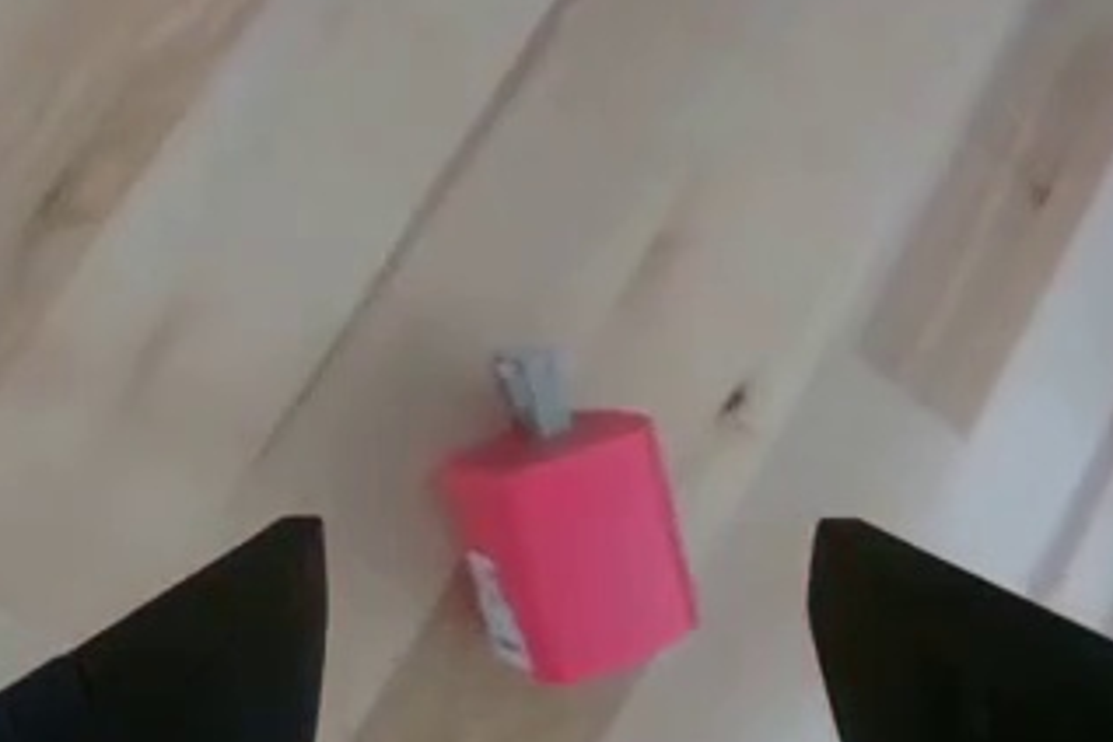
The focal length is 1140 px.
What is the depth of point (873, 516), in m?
0.248
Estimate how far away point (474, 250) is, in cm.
21.5
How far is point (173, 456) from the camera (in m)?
0.199
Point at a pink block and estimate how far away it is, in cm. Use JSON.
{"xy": [568, 540], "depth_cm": 18.9}
